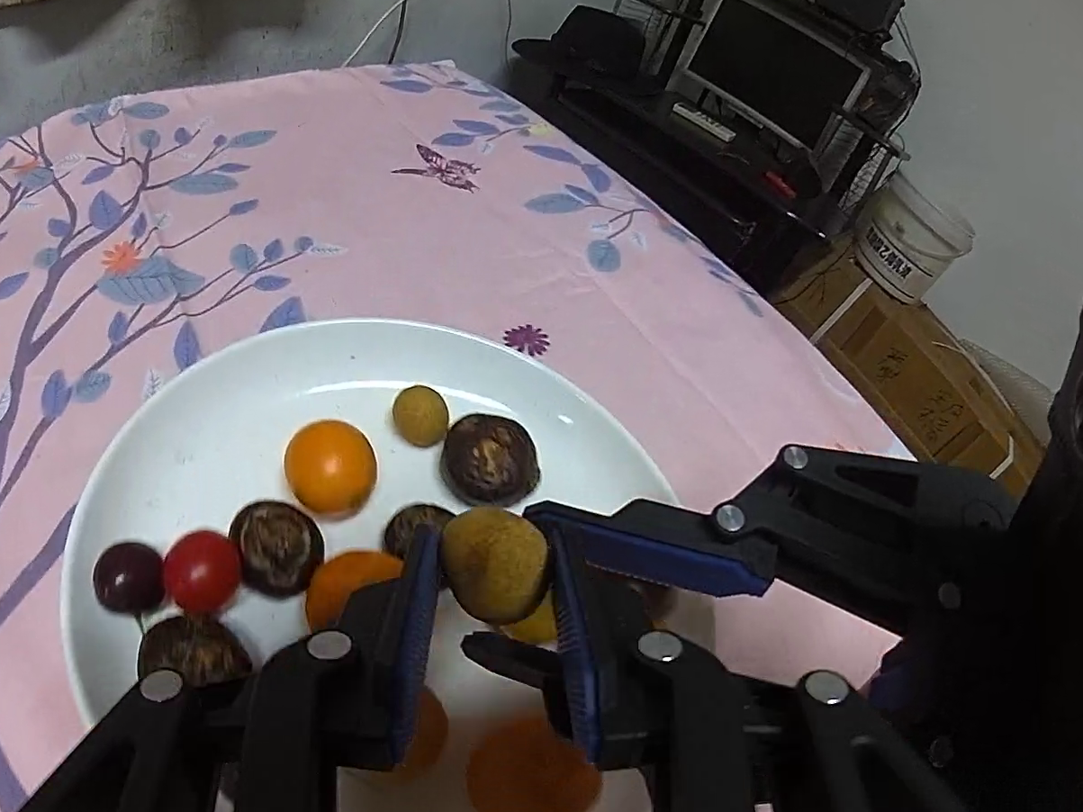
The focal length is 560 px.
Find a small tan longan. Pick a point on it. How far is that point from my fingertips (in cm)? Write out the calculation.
Where the fingertips would meet: at (490, 550), depth ≈ 13.1 cm
Small tan longan: at (419, 415), depth ≈ 24.5 cm
Forward = object depth − fingertip depth = 24.5 − 13.1 = 11.4 cm
Right of the fingertips ≈ -3.2 cm
Down from the fingertips ≈ -3.1 cm
Straight-line distance = √(forward² + right² + down²) = √(11.4² + (-3.2)² + (-3.1)²) = 12.2 cm
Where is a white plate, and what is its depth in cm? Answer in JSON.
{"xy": [356, 373], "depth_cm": 26.1}
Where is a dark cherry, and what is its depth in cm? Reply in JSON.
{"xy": [127, 577], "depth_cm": 15.6}
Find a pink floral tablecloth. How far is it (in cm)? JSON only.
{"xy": [320, 175], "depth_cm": 38.2}
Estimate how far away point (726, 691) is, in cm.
6.8
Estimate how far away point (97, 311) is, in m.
0.250
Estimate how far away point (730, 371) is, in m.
0.352
